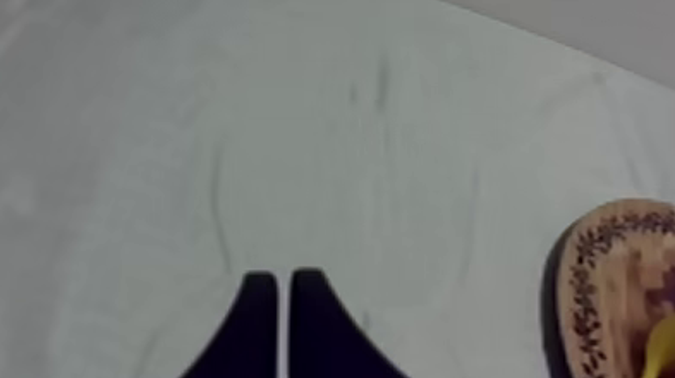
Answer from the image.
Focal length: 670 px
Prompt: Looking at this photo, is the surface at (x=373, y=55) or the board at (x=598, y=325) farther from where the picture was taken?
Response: Farther: the surface at (x=373, y=55)

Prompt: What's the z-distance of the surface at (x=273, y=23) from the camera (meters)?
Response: Roughly 0.537 meters.

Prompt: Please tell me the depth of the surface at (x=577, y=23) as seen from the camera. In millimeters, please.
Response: 683 millimeters or so.

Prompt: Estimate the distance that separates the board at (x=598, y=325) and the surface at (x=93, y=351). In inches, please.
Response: Straight line: 11.6 inches.

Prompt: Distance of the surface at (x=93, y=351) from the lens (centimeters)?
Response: Roughly 29.3 centimeters.

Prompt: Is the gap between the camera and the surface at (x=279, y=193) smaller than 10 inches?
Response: No

